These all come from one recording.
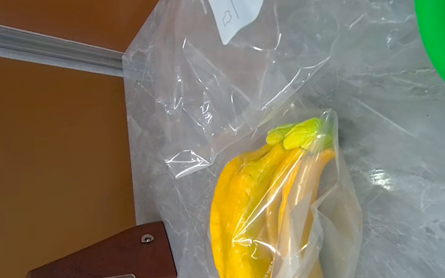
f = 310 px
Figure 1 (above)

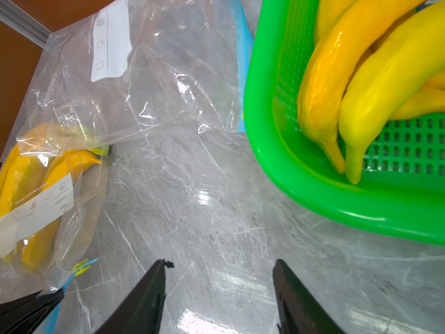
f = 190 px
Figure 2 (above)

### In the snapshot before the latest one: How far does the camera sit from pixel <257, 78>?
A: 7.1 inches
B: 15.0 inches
B

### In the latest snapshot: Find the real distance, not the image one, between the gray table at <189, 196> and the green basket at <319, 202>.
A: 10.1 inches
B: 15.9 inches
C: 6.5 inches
C

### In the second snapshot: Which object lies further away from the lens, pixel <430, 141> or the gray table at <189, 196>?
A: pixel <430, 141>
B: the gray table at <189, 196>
B

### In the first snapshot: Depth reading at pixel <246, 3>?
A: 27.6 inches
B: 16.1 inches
B

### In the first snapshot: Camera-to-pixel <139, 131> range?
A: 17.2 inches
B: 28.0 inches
B

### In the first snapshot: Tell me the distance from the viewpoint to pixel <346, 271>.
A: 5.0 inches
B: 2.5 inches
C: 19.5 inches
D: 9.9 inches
D

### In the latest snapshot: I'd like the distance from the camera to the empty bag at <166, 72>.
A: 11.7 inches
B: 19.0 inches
A

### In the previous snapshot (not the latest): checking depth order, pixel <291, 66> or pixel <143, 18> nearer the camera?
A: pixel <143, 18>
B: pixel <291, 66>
B

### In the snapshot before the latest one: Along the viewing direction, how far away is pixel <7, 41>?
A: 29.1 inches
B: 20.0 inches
A

